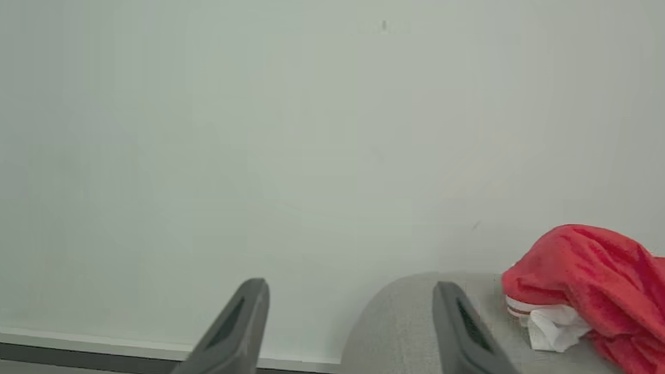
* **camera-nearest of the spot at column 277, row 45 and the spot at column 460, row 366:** The spot at column 460, row 366
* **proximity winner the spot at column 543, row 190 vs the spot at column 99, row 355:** The spot at column 543, row 190
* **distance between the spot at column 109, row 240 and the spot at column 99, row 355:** 23 centimeters
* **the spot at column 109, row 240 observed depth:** 63 centimeters
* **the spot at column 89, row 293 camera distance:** 66 centimeters
